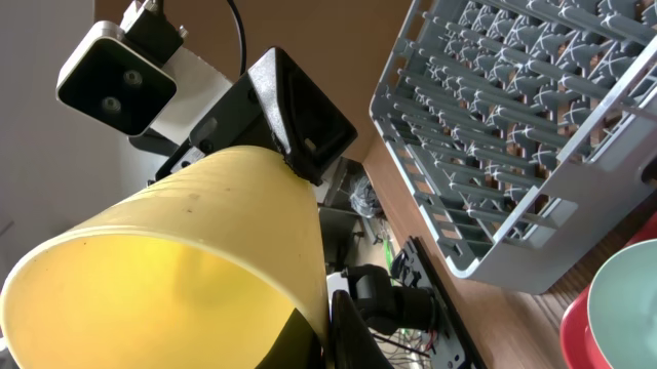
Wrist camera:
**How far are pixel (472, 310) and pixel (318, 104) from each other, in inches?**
16.7

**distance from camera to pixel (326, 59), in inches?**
30.1

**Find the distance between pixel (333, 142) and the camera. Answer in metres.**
0.173

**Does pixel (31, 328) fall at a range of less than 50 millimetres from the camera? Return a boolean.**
False

